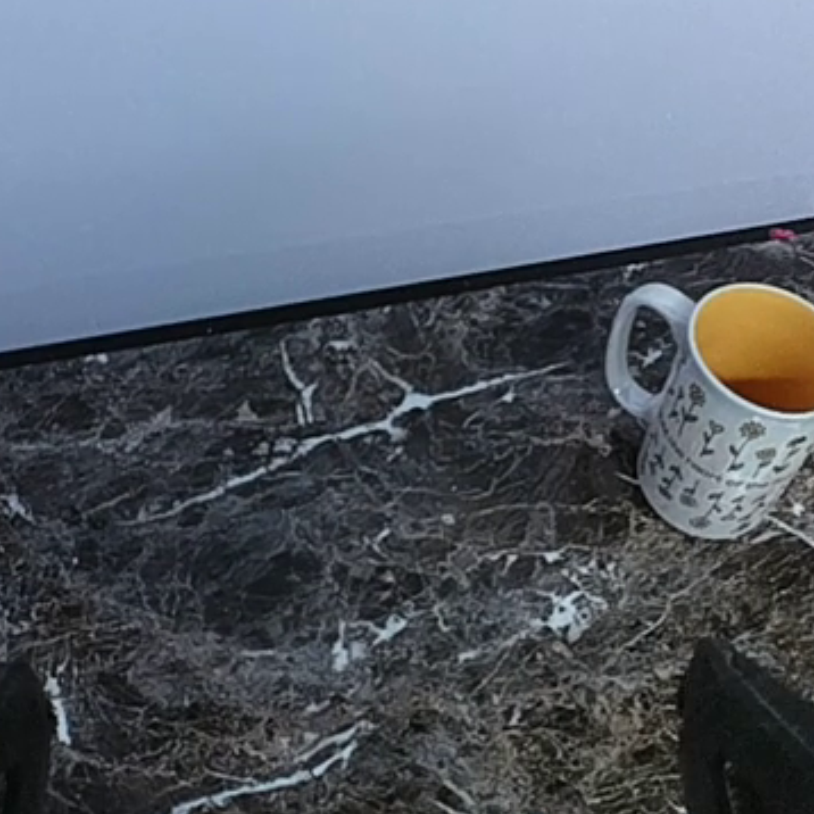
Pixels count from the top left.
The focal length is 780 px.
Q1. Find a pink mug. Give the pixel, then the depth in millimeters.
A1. I'd need a view that shows the pink mug, and this one doesn't.

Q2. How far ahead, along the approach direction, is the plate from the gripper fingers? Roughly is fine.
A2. This photo doesn't show any plate.

